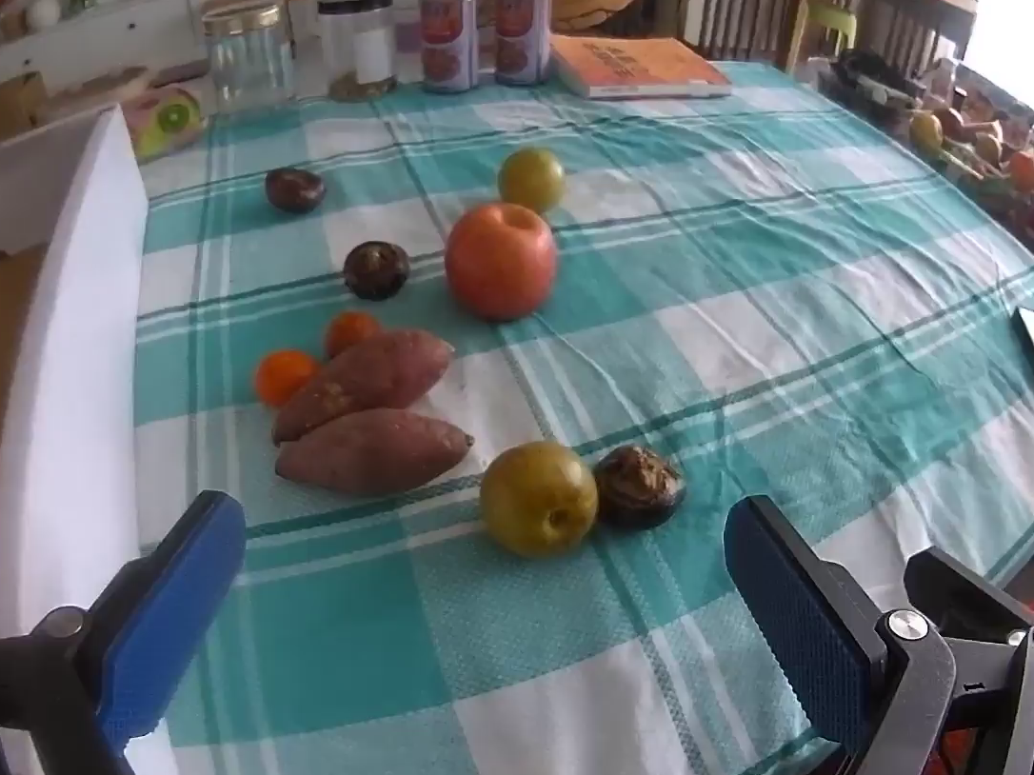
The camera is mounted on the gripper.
* **depth to the large red apple:** 12 inches
* **the orange book depth:** 25 inches
* **the large red apple near (x=501, y=252) ↔ the orange book near (x=596, y=67) distance:** 17 inches
